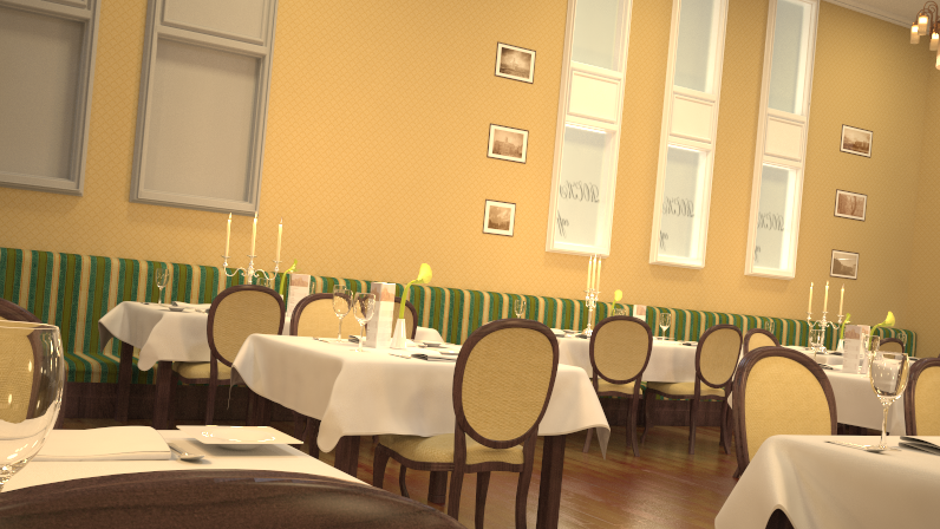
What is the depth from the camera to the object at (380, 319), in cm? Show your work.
Edges: (384, 282), (377, 347)
True size across the view ~ 28.0 cm
Size in the image = sqrt((384 - 377)**2 + (347 - 282)**2) = 65 px
Focal length ~ 1050 px
Depth = focal length * true size / size in the image = 1050 * 28.0 / 65 = 452.3 cm
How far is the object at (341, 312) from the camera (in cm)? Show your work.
Edges: (339, 285), (339, 339)
True size across the view ~ 23.7 cm
Size in the image = 339 - 285 = 54 px
Depth = focal length * true size / size in the image = 1050 * 23.7 / 54 = 460.8 cm
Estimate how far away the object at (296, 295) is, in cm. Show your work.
Edges: (294, 273), (289, 318)
True size across the view ~ 29.1 cm
Size in the image = sqrt((294 - 289)**2 + (318 - 273)**2) = 45 px
Depth = focal length * true size / size in the image = 1050 * 29.1 / 45 = 679.0 cm
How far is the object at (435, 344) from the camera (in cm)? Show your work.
Edges: (412, 342), (457, 347)
True size across the view ~ 21.3 cm
Size in the image = sqrt((457 - 412)**2 + (347 - 342)**2) = 45 px
Depth = focal length * true size / size in the image = 1050 * 21.3 / 45 = 497.0 cm
